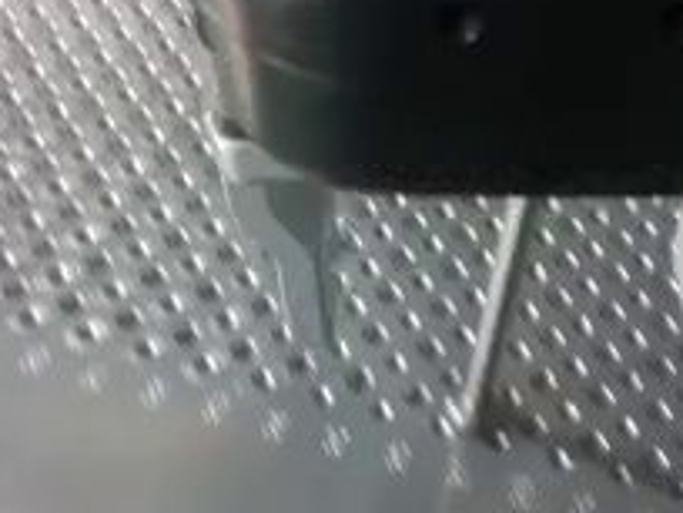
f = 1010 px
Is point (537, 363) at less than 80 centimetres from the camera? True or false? true
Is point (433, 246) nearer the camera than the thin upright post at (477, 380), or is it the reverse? thin upright post at (477, 380)
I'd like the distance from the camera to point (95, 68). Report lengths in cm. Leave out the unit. 44.7
